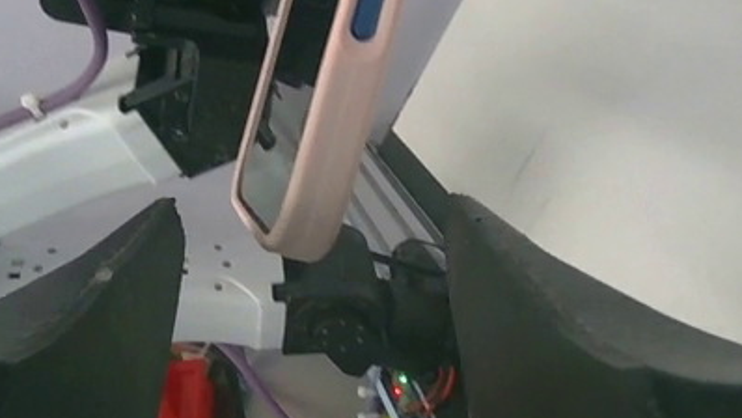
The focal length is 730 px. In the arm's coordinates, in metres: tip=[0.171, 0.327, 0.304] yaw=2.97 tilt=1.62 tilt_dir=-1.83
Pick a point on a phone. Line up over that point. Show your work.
Phone: at (308, 125)
Where the gripper would land: (314, 212)
Offset right in the picture ~ 0.021 m
Offset up in the picture ~ 0.000 m
Picture right, in the arm's axes = (cos(yaw), sin(yaw)) = (cos(2.97), sin(2.97)) = (-0.985, 0.171)
Picture up, in the arm's axes = (-sin(yaw), cos(yaw)) = (-0.171, -0.985)
Move = offset right * picture right + offset up * picture up = 0.021 * (-0.985, 0.171) + 0.000 * (-0.171, -0.985) = (-0.021, 0.004) m
New position = tip + move = (0.171, 0.327) + (-0.021, 0.004) = (0.150, 0.331) m
Distance to move = sqrt((-0.021)**2 + 0.004**2) = 0.021 m
Lined up before moving (within 0.02 m)? 0.021 >= 0.02, so no
